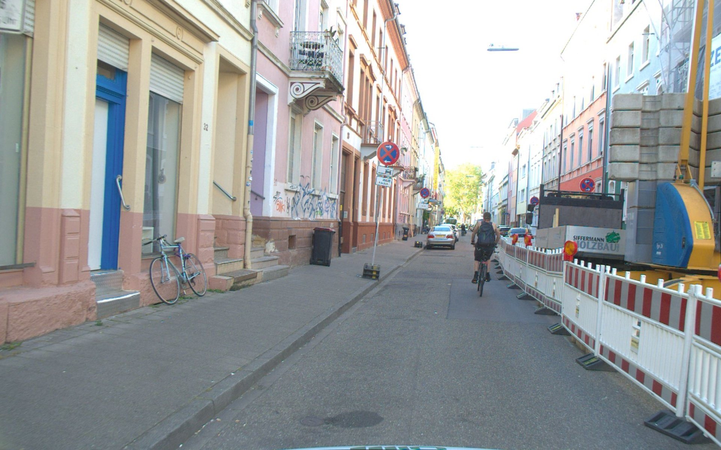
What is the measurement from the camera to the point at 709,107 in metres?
10.8

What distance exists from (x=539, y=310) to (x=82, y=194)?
7.69 meters

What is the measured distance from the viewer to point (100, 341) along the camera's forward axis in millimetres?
6003

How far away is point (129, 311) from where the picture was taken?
7.49 m

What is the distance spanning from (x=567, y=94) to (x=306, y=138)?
3339 centimetres

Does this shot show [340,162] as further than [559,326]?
Yes

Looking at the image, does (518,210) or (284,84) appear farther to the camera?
(518,210)

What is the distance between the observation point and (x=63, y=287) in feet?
20.9

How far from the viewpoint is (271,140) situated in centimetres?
1372

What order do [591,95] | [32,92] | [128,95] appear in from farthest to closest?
[591,95], [128,95], [32,92]

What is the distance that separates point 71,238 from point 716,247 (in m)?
8.89

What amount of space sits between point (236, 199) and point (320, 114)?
23.1ft

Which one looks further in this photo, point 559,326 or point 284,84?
point 284,84

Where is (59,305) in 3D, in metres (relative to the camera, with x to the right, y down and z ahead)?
(-3.24, 0.85, 6.39)

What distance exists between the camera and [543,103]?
59.7 m

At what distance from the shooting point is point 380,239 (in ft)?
110

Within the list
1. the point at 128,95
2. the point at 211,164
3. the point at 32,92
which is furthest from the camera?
the point at 211,164

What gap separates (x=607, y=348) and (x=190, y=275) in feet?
19.4

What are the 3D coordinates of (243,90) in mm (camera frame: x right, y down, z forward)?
(-2379, -2421, 11788)

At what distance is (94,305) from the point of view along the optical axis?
22.7 ft

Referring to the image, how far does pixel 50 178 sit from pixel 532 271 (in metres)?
9.52

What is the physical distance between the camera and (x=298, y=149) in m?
16.1

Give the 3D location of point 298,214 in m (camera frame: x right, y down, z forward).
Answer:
(-1.81, -0.17, 16.21)
